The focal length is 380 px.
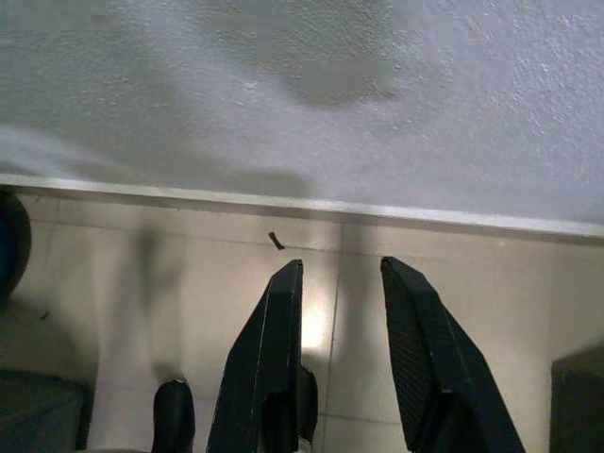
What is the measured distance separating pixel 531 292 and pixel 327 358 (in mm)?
395

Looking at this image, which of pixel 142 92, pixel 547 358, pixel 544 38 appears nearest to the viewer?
pixel 544 38

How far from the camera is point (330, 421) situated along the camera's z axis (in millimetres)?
673

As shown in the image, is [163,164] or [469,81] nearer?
[469,81]

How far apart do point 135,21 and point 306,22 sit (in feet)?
0.340

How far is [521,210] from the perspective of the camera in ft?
1.803

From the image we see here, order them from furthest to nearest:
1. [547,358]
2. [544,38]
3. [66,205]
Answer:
[66,205] → [547,358] → [544,38]

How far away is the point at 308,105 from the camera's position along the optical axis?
30.4 centimetres

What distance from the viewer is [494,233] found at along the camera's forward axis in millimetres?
673

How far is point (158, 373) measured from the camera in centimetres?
70.9

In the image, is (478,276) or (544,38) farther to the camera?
(478,276)

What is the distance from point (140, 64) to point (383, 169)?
273 millimetres

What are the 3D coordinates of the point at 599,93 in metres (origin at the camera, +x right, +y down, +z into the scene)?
(0.193, -0.083, 0.244)

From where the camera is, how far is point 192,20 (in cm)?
21.8

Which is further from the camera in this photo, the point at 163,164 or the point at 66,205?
the point at 66,205

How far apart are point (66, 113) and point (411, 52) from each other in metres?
0.339

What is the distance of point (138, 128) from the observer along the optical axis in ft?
1.302

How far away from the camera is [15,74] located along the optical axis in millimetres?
308

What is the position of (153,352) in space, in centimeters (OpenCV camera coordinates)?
(-28.2, 24.8, 71.8)

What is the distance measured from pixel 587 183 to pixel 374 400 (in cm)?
48.4

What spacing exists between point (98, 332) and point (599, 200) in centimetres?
84.3

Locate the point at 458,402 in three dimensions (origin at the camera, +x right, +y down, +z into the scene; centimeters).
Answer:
(2.8, 3.2, 6.7)

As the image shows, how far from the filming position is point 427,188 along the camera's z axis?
1.609 ft
